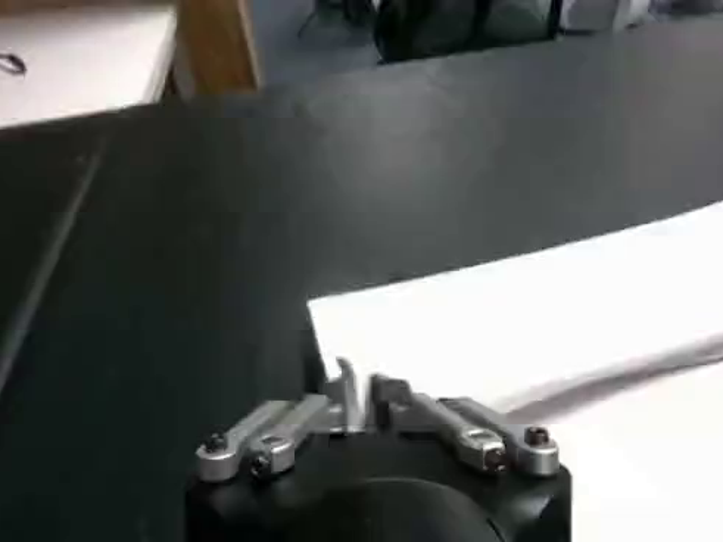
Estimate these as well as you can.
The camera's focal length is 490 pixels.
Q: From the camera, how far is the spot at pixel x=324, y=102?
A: about 0.543 metres
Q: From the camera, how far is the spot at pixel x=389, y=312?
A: about 0.290 metres
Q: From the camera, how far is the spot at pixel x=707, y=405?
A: about 0.253 metres
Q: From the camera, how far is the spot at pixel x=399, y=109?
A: about 0.515 metres
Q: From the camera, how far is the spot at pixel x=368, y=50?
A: about 2.859 metres
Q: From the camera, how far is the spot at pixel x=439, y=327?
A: about 0.277 metres
